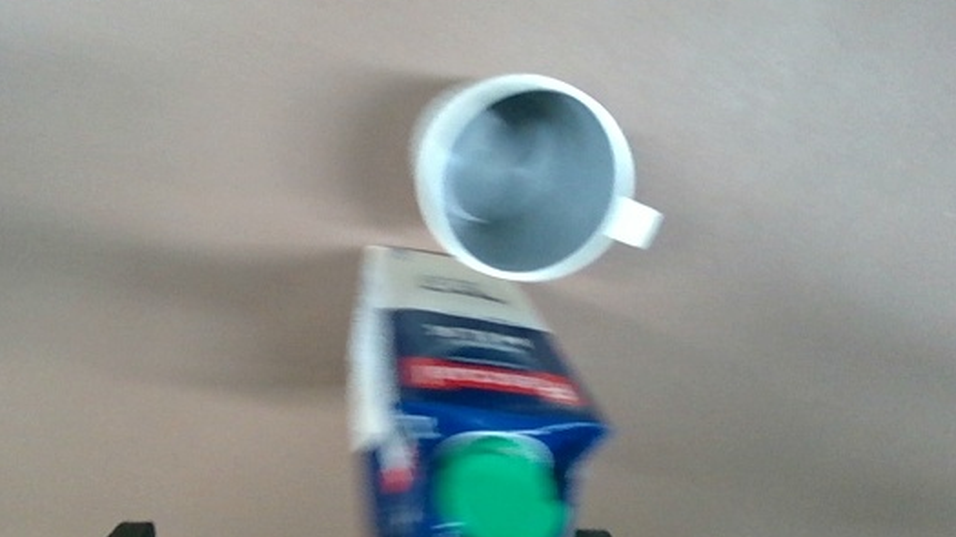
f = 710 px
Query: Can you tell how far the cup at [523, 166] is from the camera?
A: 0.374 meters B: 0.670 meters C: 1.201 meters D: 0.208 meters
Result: A
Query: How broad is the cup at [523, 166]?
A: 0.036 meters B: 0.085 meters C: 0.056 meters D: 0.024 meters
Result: B
